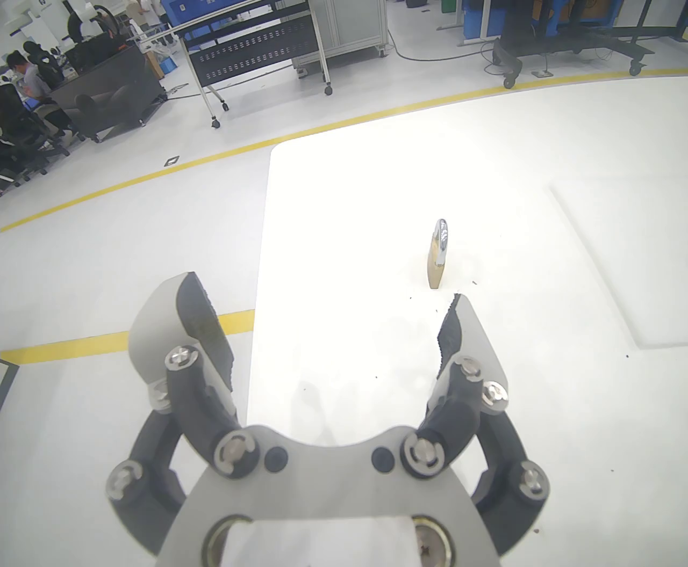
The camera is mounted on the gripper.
Order the point at x=336, y=433 and the point at x=328, y=4 by distance to the camera: which is closest?
A: the point at x=336, y=433 B: the point at x=328, y=4
A: the point at x=336, y=433
Please report the distance between the lens and the point at x=374, y=429.
A: 0.04 metres B: 0.07 metres C: 0.12 metres D: 0.21 metres
D: 0.21 metres
What's the distance from my viewpoint to the point at x=502, y=295?
A: 0.38 metres B: 0.58 metres C: 0.24 metres
C: 0.24 metres
what's the real distance the point at x=79, y=286 to the point at x=502, y=295
A: 16.91 metres B: 8.74 metres C: 4.52 metres D: 2.33 metres
D: 2.33 metres
Measure the point at x=208, y=31 to the point at x=336, y=433, straight line.
A: 1.72 metres B: 3.11 metres C: 5.61 metres
B: 3.11 metres
